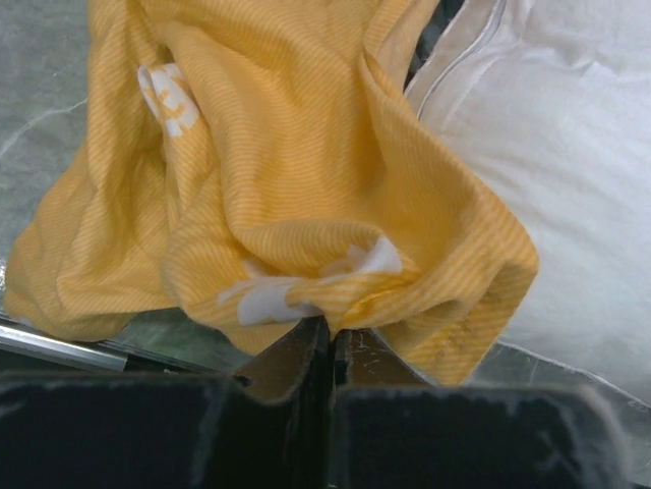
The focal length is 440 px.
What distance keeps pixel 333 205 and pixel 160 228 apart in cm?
11.9

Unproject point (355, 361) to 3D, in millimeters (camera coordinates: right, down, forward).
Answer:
(6, 23, 87)

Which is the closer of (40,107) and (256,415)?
(256,415)

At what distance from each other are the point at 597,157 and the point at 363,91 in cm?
10.9

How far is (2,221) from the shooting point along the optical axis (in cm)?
26.5

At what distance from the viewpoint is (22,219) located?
26.7 centimetres

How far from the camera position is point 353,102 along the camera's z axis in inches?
7.27

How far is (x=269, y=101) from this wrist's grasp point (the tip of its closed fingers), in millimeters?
98

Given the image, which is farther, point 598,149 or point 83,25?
point 83,25

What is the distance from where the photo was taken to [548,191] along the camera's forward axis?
0.629ft

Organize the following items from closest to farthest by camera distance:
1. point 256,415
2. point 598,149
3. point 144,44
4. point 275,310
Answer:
point 256,415
point 275,310
point 598,149
point 144,44

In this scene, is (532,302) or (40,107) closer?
(532,302)

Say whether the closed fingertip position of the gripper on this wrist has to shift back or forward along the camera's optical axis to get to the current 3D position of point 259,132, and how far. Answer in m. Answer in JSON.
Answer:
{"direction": "forward", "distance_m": 0.037}

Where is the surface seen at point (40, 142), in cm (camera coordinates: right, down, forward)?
(-16.3, -5.8, 26.2)

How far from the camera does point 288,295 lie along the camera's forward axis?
0.127 m

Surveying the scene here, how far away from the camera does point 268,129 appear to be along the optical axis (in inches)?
7.44

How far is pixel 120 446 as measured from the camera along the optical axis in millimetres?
32

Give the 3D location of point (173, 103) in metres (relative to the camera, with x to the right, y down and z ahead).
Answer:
(-0.067, -0.062, 0.198)

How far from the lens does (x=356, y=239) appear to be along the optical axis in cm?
13.3

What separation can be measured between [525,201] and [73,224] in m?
0.229

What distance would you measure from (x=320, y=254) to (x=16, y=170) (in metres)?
0.216

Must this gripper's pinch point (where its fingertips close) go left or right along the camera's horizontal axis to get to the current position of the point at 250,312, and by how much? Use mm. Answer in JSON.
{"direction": "left", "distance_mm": 28}

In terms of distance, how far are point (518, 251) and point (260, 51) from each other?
143 mm

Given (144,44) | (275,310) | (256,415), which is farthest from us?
(144,44)

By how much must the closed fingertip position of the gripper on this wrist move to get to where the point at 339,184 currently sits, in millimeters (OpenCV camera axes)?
(1, -44, 38)

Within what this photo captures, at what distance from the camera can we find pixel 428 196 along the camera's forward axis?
0.146m

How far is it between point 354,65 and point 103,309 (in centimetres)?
17.8
